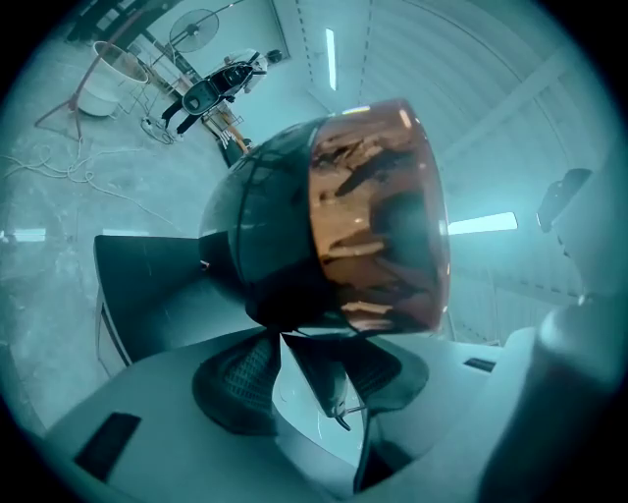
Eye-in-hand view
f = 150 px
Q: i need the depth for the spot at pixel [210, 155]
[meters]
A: 2.018 m
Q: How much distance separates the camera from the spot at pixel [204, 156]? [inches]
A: 71.5 in
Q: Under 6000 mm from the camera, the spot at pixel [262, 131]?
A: yes
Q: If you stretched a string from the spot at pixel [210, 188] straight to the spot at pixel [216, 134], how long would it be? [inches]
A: 92.8 in
